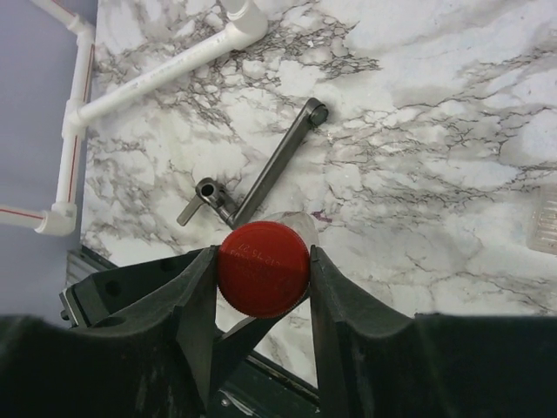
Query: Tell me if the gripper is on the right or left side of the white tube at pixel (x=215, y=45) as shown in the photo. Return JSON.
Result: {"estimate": "right"}
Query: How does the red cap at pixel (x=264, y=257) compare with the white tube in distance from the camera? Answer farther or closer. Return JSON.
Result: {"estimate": "closer"}
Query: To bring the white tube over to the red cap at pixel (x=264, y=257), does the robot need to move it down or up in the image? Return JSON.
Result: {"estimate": "down"}
